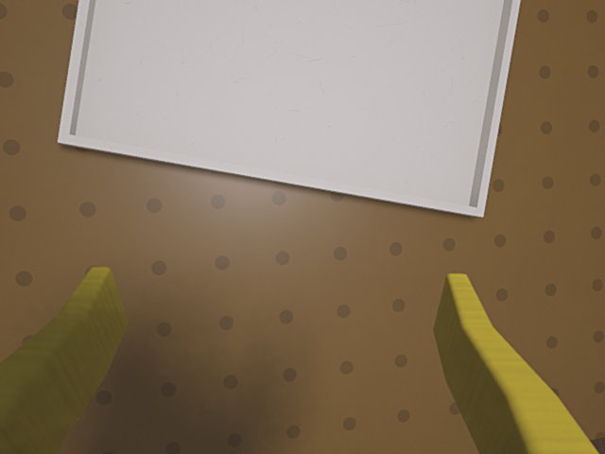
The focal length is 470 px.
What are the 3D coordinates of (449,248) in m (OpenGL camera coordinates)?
(0.120, -0.017, -0.387)

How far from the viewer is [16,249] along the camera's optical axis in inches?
13.00

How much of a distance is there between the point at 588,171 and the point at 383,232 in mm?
190

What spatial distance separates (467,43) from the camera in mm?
378

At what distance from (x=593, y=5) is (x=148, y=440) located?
19.65 inches

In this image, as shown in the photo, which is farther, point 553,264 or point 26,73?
point 553,264

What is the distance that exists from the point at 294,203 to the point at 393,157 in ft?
0.283

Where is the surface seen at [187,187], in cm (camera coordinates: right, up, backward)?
(-8.4, 2.9, -34.8)

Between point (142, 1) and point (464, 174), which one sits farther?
point (464, 174)

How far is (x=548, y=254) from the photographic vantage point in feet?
1.323

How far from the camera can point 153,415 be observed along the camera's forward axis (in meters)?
0.352

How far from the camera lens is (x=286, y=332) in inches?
14.44

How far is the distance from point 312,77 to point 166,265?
177mm

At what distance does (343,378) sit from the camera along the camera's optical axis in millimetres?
377

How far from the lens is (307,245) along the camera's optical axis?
0.366 m

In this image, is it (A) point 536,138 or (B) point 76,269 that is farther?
(A) point 536,138

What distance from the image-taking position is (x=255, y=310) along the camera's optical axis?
0.362 meters

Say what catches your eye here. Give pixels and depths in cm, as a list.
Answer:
- tray (300, 91): 35.6 cm
